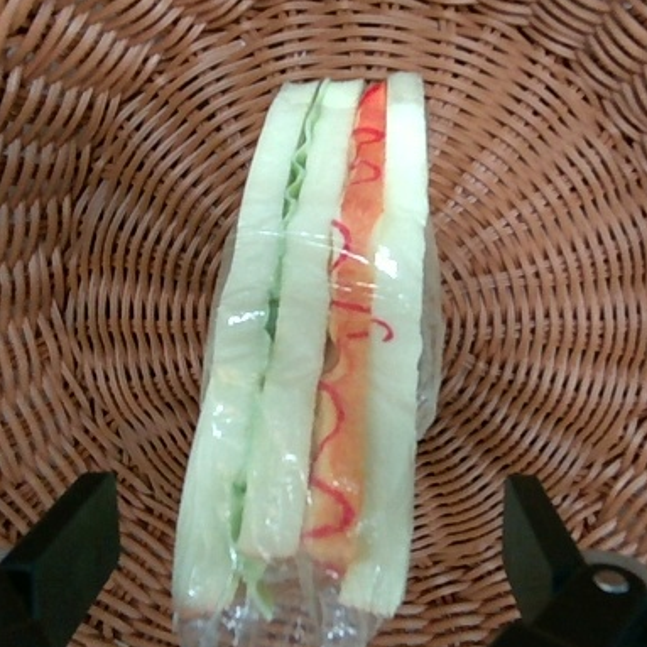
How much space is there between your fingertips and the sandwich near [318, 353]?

It's 1.5 inches.

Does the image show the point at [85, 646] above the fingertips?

No.

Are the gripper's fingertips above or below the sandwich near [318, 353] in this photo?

In the photo, the gripper's fingertips are below the sandwich near [318, 353].

